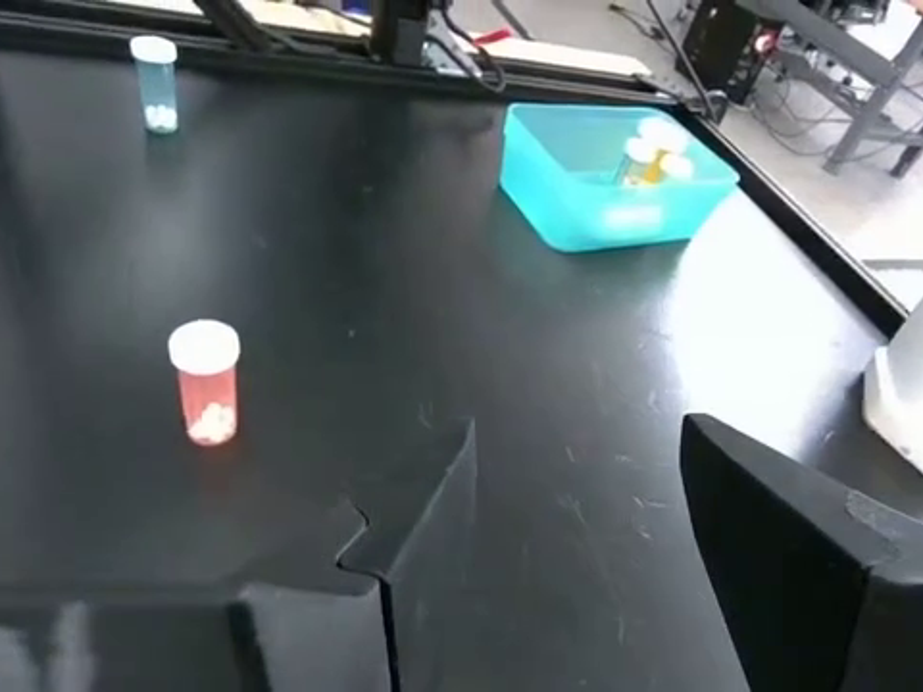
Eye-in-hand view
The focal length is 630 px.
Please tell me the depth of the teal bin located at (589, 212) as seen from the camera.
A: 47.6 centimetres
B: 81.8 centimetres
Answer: A
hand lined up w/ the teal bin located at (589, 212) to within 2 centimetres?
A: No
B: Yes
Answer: A
